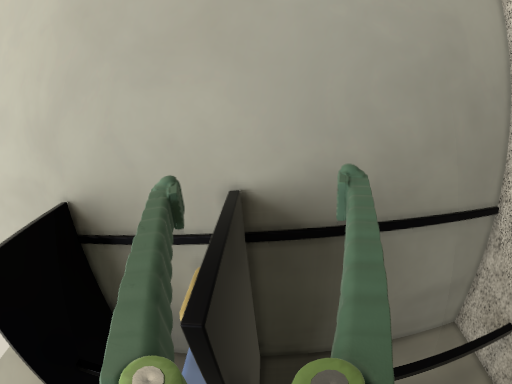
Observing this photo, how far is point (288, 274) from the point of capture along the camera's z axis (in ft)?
2.53

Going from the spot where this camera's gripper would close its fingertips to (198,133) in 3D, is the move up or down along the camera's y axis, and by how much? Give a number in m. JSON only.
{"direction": "up", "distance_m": 0.147}

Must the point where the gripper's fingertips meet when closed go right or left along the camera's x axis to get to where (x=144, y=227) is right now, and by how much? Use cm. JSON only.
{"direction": "left", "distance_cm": 7.0}

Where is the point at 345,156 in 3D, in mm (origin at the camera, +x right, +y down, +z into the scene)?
(233, -93, 639)

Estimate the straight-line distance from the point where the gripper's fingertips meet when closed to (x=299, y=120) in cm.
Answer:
43.0

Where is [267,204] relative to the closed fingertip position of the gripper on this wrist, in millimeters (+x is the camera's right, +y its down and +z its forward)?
(28, 36, 458)

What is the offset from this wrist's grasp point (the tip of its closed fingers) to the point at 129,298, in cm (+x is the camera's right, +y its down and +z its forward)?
(-5.2, 4.4, -14.7)

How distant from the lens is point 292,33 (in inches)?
21.18

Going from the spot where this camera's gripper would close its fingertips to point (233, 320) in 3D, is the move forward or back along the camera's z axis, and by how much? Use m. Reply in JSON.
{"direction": "forward", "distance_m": 0.195}

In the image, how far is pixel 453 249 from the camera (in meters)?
0.73

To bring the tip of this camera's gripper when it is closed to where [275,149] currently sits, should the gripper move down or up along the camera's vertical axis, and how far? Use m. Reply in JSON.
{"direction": "up", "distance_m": 0.105}

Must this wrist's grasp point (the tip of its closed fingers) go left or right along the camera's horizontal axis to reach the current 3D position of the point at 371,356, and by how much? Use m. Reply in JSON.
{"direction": "right", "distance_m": 0.029}

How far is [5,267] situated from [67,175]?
1.197 feet

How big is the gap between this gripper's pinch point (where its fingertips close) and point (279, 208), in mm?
468

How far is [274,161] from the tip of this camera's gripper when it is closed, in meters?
0.43

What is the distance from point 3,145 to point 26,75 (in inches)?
12.21

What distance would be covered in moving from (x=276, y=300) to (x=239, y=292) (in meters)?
0.33

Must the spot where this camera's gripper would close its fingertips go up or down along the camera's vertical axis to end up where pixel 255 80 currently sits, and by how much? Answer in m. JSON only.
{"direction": "up", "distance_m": 0.268}

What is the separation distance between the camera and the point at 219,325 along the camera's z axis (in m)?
0.32

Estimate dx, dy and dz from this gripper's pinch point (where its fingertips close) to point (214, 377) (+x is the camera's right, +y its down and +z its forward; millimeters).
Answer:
(-61, 263, 60)
